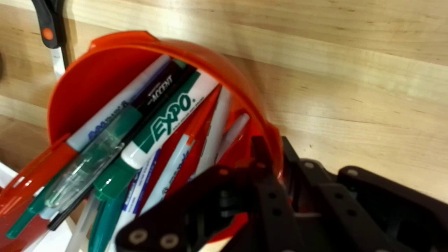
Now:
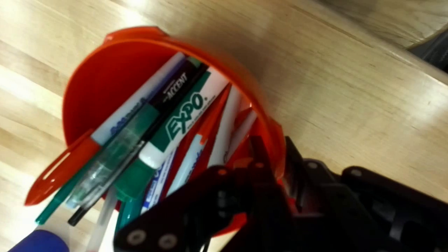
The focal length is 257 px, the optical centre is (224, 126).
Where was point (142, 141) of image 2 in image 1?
moved
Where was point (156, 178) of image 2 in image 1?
moved
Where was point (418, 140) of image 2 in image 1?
out of view
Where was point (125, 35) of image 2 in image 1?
moved
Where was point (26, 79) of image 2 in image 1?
[382, 54]
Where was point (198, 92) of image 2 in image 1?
moved
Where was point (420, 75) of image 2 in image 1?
out of view
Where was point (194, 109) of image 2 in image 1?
moved
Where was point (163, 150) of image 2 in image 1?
moved
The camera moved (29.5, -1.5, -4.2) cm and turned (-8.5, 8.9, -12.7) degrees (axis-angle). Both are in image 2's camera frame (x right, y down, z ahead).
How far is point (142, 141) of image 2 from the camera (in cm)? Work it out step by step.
In image 1: it moved, so can't triangulate
Depth by eye ~ 16.7 cm
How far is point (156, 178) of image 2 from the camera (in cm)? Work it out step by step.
In image 1: it moved, so can't triangulate
Depth by eye ~ 17.9 cm
